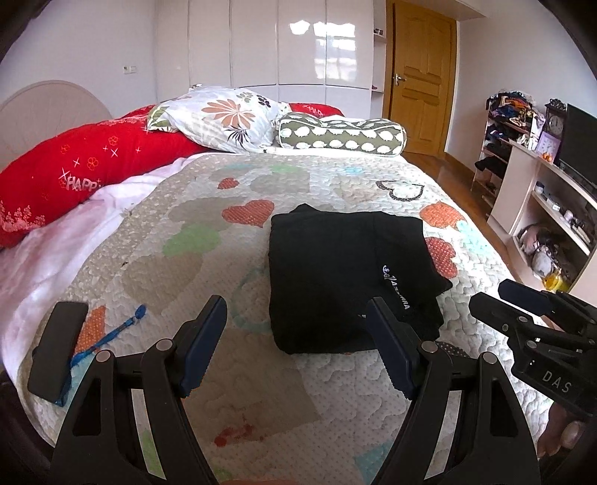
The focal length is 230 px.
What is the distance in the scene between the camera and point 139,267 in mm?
276

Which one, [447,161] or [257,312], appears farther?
[447,161]

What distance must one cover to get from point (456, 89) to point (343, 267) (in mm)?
3324

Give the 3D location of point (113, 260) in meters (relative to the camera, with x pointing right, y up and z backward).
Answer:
(-0.293, -0.027, -0.284)

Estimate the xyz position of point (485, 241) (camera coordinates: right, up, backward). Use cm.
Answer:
(35.4, 0.5, -32.1)

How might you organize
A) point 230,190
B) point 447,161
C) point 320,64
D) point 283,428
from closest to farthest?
point 283,428
point 230,190
point 320,64
point 447,161

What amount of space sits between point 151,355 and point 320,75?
2206 millimetres

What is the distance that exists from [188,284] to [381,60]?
9.552 ft

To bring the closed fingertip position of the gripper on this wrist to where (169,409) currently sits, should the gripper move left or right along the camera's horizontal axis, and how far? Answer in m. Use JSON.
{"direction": "left", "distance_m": 0.035}

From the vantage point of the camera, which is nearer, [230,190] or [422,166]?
[230,190]

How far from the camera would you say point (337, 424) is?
0.454 feet

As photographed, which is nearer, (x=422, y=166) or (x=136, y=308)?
(x=136, y=308)

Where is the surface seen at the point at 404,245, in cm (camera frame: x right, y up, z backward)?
(12.6, -0.2, -24.6)

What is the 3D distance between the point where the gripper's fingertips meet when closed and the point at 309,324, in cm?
7.1

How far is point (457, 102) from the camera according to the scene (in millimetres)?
1989

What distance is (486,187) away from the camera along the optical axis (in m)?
1.547

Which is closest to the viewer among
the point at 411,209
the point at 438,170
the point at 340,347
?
the point at 340,347

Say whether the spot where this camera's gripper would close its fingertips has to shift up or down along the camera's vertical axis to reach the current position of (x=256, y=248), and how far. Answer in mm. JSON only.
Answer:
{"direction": "up", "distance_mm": 28}

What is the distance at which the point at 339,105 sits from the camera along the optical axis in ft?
5.921

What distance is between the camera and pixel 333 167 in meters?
0.554

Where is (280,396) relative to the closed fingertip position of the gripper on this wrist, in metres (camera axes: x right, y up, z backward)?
(-0.012, -0.091, -0.029)

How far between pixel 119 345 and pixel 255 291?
0.175m

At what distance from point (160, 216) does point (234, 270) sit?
228 mm

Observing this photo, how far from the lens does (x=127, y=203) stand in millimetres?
434

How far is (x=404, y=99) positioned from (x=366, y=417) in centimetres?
301.9

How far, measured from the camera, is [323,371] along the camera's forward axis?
0.585 feet

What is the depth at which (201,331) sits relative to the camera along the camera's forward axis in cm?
8.3
